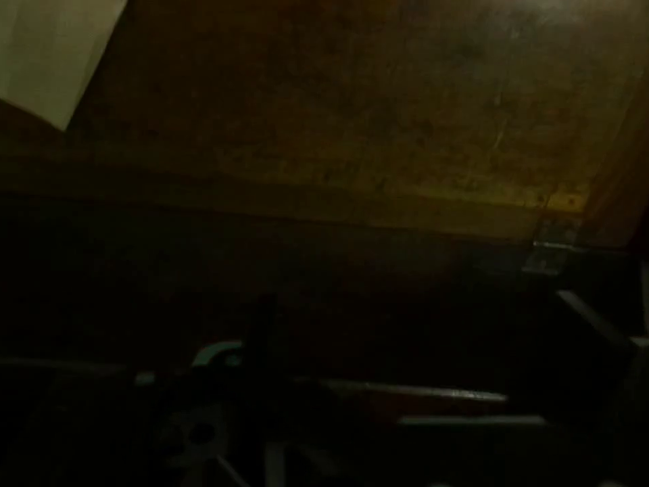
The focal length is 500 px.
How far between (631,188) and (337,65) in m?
0.290

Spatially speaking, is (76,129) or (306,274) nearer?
(76,129)

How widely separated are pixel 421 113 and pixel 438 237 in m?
0.126

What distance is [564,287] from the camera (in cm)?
51.4

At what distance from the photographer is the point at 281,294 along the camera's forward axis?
521mm

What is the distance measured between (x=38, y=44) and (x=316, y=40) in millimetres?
211

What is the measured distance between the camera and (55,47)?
1.240 ft

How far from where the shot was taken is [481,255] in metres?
0.492

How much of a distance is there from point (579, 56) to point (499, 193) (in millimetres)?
127

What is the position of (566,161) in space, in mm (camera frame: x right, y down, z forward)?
(214, -72, 439)

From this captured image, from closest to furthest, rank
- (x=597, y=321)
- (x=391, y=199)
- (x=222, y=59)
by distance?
(x=597, y=321) → (x=222, y=59) → (x=391, y=199)

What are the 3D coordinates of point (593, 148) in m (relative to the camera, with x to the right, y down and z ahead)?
(0.234, -0.083, 0.433)

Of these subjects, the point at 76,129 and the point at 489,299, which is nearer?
the point at 76,129

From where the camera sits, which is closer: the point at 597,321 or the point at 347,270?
the point at 597,321

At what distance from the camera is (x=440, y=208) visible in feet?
1.526

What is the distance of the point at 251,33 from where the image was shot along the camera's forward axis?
38.3 centimetres

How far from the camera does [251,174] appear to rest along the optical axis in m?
0.447

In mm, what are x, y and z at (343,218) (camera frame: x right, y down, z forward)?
(18, -24, 471)

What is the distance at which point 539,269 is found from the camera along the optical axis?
0.502m

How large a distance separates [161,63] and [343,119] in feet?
0.500

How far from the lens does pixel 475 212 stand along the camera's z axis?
46.8cm

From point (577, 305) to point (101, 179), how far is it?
420mm

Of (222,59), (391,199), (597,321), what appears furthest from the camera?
(391,199)
